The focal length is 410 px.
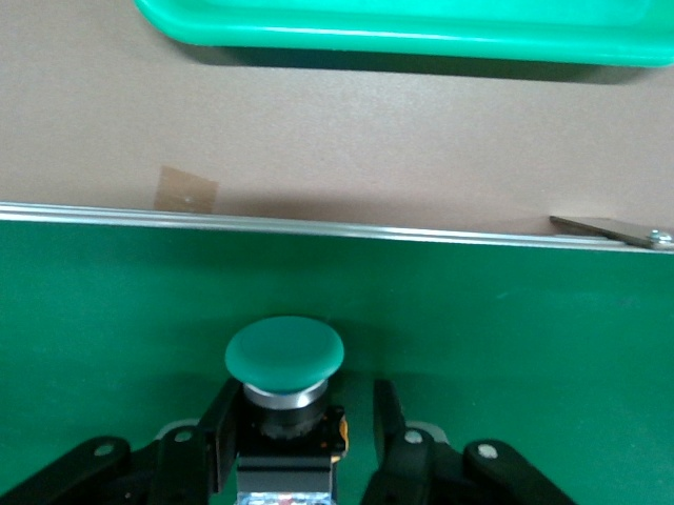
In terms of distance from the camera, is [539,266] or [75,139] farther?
[75,139]

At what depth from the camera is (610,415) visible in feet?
0.539

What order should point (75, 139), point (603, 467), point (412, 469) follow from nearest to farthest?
point (412, 469) < point (603, 467) < point (75, 139)

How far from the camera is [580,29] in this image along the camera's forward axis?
0.182 meters

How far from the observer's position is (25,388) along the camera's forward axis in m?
0.155

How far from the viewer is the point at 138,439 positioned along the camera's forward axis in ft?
0.530

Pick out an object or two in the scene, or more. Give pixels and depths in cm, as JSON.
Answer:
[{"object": "green-capped button", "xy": [283, 352], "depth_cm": 13.1}]

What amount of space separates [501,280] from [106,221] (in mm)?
142

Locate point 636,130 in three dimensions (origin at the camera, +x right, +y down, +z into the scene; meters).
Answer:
(0.149, -0.062, 0.202)

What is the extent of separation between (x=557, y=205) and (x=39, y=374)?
0.805ft

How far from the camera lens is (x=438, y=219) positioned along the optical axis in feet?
0.695

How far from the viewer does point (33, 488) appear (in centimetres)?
9.4

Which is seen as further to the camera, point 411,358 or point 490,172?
point 490,172

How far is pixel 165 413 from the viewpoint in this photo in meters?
0.159

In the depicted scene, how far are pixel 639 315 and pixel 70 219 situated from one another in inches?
8.31

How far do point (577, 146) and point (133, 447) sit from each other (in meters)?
0.246

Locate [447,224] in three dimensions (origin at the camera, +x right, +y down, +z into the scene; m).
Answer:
(0.056, -0.016, 0.212)

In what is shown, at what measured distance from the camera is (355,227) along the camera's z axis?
0.493 ft
